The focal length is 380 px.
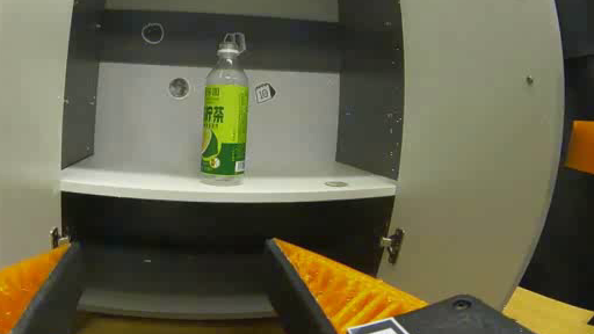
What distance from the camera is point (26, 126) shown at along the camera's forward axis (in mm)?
254

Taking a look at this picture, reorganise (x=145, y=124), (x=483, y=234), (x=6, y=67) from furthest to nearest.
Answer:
(x=145, y=124)
(x=483, y=234)
(x=6, y=67)

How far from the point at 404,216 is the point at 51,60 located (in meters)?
0.472

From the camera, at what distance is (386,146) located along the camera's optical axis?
1.826 feet

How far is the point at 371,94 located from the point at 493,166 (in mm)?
302

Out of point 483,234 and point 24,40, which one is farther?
point 483,234

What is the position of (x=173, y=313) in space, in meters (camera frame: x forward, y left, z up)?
(0.458, 0.146, -0.234)

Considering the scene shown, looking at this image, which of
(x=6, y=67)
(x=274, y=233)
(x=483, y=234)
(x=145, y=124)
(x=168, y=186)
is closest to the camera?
(x=6, y=67)

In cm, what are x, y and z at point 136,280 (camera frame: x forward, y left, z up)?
(51.9, 22.7, -20.9)

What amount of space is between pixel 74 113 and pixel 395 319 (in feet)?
1.668

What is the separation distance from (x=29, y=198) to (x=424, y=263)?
44.4 centimetres

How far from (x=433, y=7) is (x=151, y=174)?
460 mm

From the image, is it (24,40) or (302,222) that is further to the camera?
(302,222)

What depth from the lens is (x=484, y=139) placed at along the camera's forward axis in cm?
35.6

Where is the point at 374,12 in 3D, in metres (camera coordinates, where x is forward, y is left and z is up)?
(0.560, -0.140, 0.272)

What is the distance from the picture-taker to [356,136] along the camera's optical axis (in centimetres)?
66.5

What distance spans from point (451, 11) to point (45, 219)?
0.512 meters

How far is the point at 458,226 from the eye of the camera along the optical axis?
0.392 metres

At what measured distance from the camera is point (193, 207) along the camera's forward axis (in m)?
0.676

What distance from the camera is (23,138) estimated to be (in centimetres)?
25.2

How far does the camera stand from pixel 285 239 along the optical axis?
76.3 centimetres

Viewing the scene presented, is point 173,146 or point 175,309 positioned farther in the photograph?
point 173,146

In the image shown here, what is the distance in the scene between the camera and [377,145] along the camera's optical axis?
0.587m
